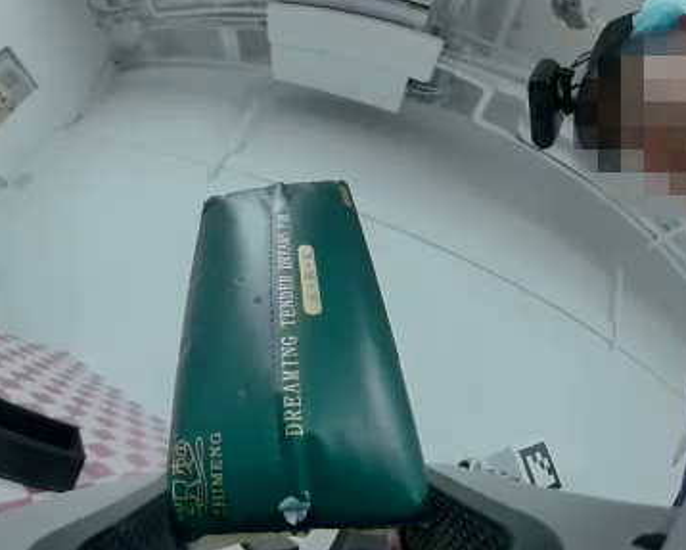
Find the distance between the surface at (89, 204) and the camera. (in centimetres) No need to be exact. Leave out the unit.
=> 148
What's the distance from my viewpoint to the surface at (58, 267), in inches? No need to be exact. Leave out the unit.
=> 50
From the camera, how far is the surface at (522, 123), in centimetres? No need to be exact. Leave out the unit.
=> 138
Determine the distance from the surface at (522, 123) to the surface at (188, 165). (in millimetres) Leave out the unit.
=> 1894
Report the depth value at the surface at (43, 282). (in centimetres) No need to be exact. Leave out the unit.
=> 122
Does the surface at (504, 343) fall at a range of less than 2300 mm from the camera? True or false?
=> True
